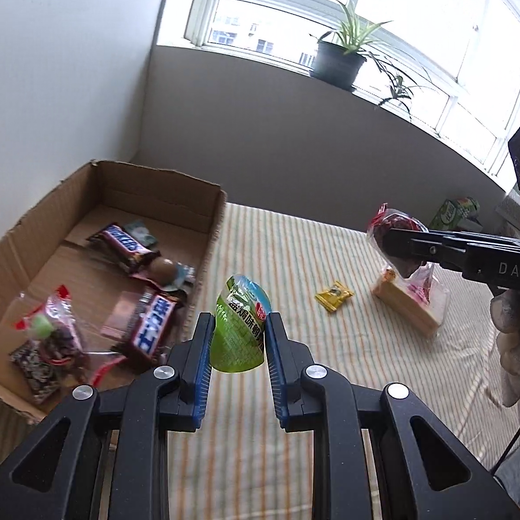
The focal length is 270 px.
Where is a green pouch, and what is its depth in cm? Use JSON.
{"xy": [243, 307], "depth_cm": 11.1}
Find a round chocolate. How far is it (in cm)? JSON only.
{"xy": [162, 269], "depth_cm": 22.9}
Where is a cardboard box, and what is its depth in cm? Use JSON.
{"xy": [42, 253], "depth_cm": 21.2}
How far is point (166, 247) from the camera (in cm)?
27.5
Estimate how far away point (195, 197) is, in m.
0.29
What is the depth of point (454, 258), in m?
0.10
